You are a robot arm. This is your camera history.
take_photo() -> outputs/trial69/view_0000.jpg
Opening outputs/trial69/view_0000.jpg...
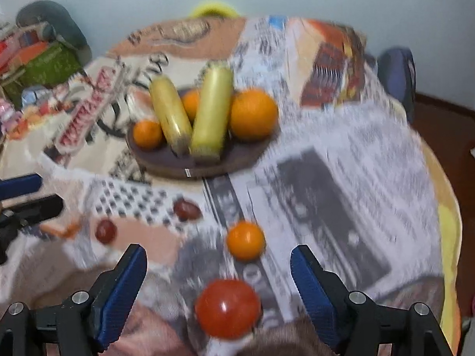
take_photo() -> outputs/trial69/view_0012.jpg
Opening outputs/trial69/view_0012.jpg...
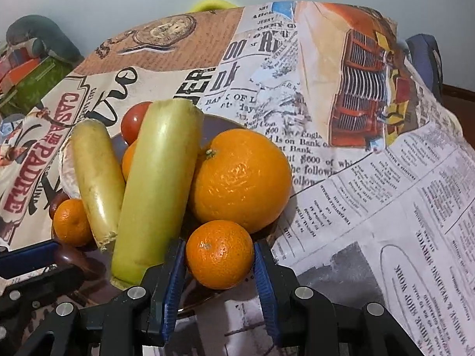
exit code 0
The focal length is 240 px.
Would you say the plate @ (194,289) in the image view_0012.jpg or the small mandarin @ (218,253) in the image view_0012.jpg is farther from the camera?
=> It's the plate.
